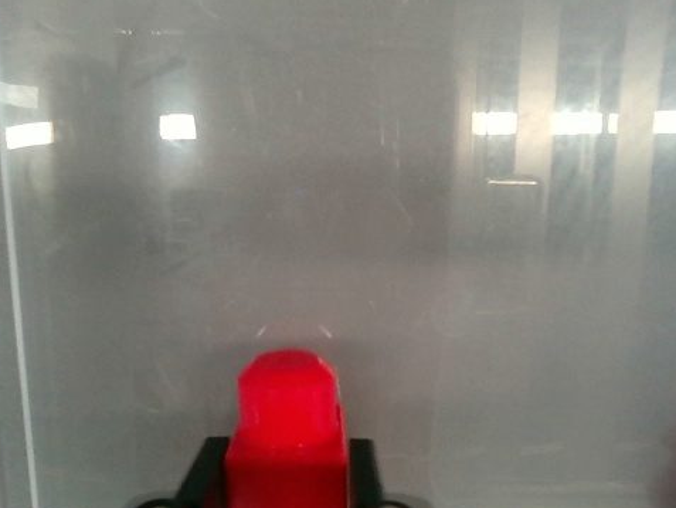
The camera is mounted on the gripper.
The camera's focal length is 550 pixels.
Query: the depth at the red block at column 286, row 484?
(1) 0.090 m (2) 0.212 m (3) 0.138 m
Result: (3) 0.138 m
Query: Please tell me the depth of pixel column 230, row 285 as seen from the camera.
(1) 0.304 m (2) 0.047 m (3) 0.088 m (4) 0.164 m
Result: (4) 0.164 m
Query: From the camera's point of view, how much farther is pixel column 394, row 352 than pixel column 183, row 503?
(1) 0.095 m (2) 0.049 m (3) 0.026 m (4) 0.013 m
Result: (2) 0.049 m
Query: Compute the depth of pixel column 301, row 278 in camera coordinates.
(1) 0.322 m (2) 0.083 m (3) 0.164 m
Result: (3) 0.164 m
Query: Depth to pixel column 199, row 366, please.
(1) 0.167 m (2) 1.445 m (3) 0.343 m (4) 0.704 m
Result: (1) 0.167 m
